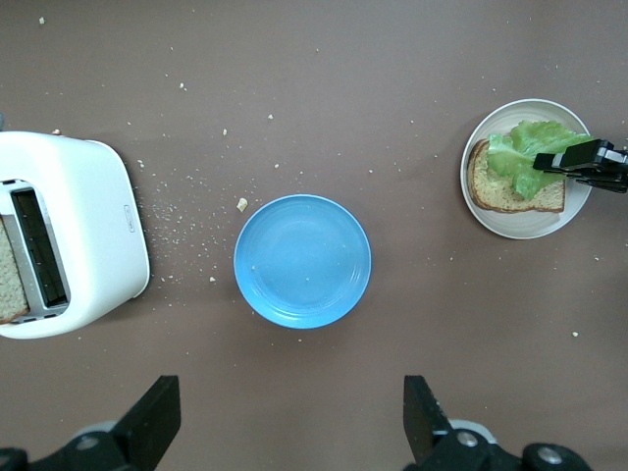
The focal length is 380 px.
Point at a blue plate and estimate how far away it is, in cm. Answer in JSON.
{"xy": [301, 259], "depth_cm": 56.8}
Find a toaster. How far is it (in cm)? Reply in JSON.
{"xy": [69, 208], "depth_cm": 39.8}
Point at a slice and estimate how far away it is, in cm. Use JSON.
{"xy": [492, 190], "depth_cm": 54.3}
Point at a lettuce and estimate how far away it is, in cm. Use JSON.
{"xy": [513, 152], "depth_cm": 52.5}
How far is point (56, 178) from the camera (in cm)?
39.2
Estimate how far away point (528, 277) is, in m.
0.587
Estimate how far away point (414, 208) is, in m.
0.567
